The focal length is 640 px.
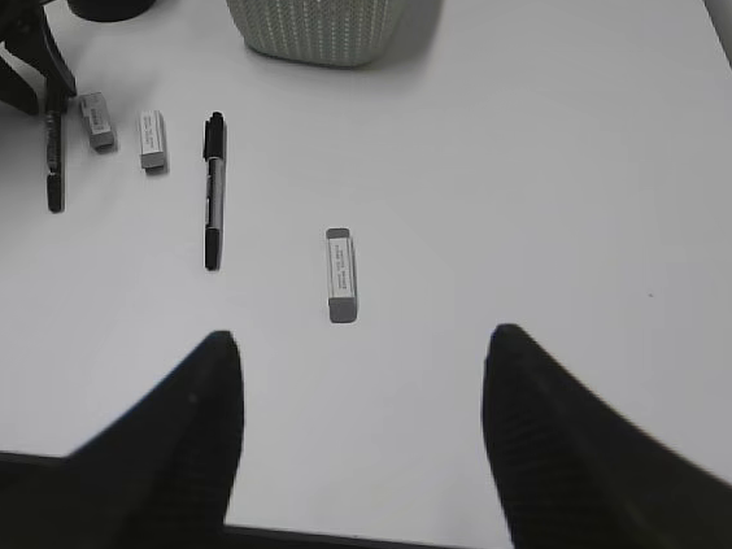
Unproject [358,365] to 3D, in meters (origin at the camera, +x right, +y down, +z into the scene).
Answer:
(-0.004, 0.053, 0.372)

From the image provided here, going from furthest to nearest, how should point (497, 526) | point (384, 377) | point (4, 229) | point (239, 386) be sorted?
point (4, 229) > point (384, 377) > point (497, 526) > point (239, 386)

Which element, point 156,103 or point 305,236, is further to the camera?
point 156,103

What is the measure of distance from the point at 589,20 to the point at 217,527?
58.2 cm

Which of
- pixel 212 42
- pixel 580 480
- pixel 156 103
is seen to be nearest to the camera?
pixel 580 480

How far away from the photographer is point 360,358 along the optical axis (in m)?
0.375

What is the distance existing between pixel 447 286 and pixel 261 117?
202 millimetres

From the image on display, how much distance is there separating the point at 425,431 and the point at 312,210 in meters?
0.169

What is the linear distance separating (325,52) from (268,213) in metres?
0.158

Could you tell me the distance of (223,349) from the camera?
0.107 metres

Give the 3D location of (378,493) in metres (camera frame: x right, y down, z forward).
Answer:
(0.006, 0.112, 0.333)

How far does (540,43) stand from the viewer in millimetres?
547

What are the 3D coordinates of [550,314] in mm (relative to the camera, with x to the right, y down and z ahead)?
(114, 25, 395)

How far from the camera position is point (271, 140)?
0.473 metres

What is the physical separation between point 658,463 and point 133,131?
0.467 m

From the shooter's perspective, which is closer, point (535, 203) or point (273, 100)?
point (535, 203)

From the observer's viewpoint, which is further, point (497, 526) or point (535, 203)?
point (535, 203)

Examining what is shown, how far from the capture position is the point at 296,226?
428 mm

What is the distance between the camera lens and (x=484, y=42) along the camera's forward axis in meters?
0.548

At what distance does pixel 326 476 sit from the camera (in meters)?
0.337

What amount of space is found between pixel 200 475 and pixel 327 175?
373mm

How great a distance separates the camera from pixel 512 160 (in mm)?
468

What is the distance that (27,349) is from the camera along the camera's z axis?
1.225 ft
